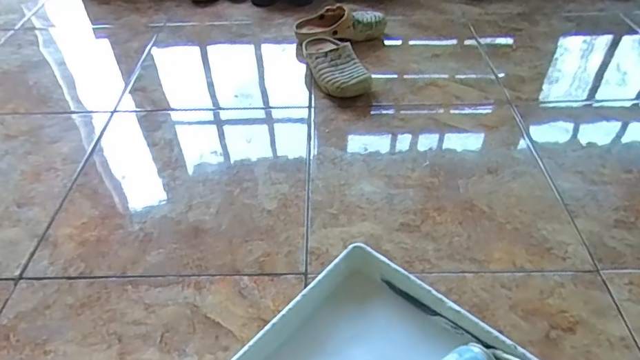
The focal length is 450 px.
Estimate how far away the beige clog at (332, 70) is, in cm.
97.9
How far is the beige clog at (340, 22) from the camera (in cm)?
109.5
